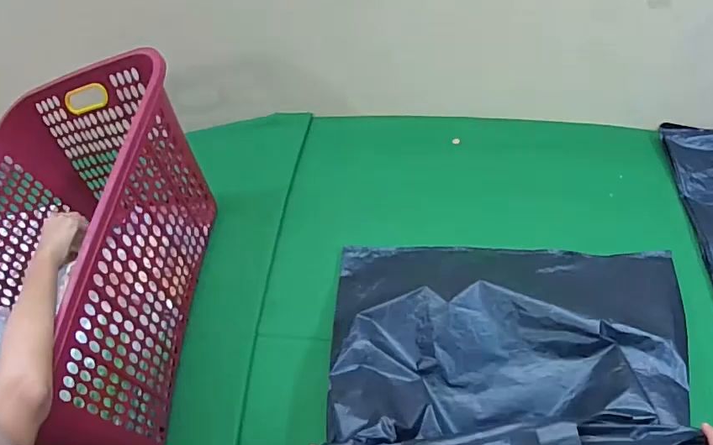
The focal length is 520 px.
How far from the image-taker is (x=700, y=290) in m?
0.630

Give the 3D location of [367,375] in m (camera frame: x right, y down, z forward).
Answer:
(0.010, 0.188, 0.619)

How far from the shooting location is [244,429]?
663 mm

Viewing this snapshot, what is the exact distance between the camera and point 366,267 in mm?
753

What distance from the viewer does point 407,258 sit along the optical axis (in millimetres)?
733

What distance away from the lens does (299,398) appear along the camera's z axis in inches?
26.71

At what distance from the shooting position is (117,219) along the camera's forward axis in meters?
0.572

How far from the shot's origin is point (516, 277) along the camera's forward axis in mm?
644

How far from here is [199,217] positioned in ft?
2.680

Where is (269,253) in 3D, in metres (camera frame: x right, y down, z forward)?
(-0.142, 0.046, 0.829)

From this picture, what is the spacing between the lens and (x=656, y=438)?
1.401 feet

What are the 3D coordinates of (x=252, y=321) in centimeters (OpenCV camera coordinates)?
(-16.0, 14.3, 76.1)
